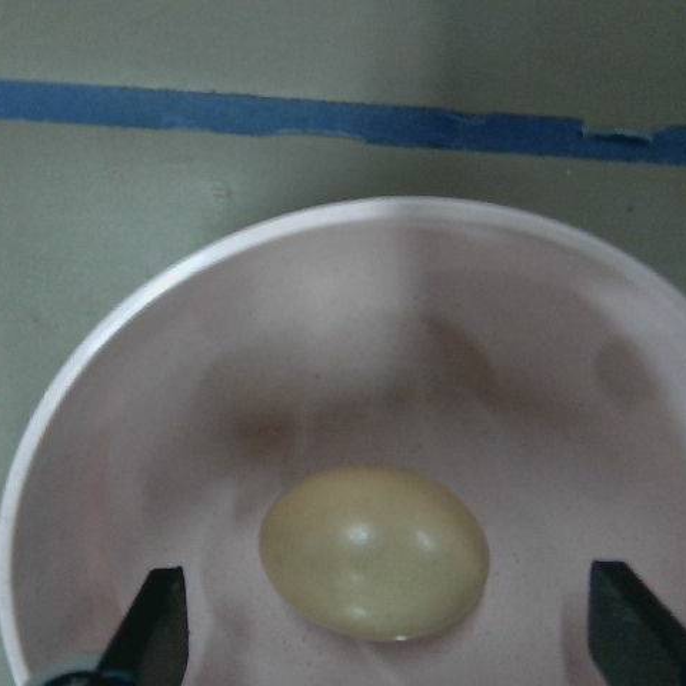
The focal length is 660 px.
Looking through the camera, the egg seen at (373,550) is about 6.0 inches away.
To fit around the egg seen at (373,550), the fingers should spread 2.2 inches.
